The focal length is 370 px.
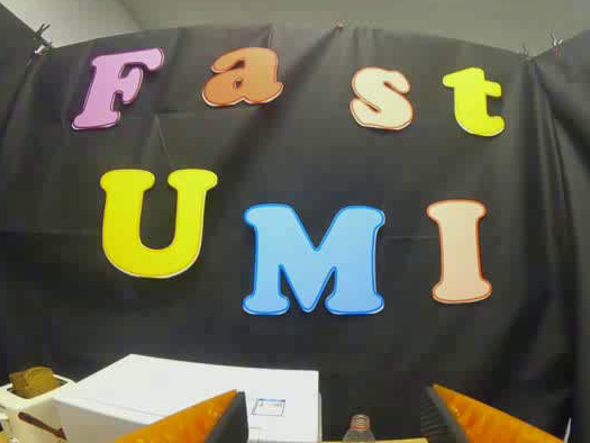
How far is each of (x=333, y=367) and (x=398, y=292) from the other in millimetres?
264

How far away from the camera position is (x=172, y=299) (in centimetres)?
86.5

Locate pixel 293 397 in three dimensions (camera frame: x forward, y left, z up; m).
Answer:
(0.508, 0.008, -0.313)

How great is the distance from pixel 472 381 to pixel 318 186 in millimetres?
709

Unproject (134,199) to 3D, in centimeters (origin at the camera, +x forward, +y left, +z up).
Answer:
(90.6, 43.4, 7.1)

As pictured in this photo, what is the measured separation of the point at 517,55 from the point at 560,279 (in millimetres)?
929

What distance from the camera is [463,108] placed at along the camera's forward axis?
0.957m

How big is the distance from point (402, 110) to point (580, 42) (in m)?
0.715

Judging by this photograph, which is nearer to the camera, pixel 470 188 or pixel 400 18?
pixel 470 188

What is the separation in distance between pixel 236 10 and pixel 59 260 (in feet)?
6.076

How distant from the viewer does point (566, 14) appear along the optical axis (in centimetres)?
107.2

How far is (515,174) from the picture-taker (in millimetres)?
892

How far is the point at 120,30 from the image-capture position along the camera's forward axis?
5.732ft

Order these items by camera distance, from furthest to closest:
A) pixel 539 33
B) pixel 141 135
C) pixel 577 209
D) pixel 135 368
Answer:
pixel 539 33 → pixel 141 135 → pixel 577 209 → pixel 135 368

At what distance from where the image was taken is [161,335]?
84.8 centimetres

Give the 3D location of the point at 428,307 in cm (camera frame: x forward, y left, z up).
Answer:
(82.7, -33.0, -24.1)

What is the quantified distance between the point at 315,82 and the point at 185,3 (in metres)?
1.547

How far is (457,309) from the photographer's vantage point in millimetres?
818

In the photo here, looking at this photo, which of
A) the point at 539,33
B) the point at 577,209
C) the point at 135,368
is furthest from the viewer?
the point at 539,33

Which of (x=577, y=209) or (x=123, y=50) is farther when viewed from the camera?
(x=123, y=50)

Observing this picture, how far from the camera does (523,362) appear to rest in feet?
2.432

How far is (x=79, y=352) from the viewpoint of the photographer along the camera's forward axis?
0.835 m

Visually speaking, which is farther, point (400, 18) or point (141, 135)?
point (400, 18)
